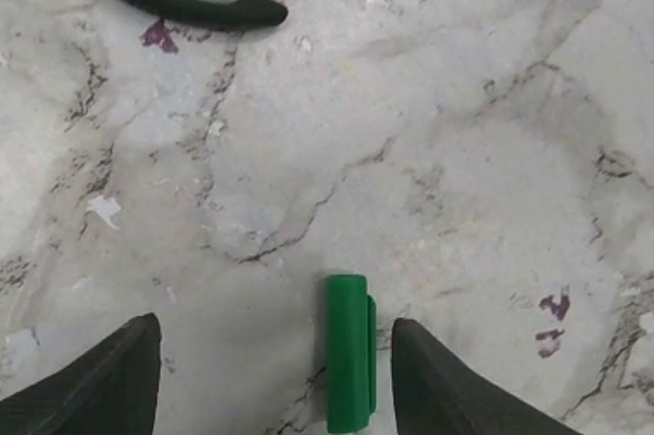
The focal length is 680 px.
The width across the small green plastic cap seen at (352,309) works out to 1.3 cm.
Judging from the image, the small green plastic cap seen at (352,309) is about 4.2 cm long.
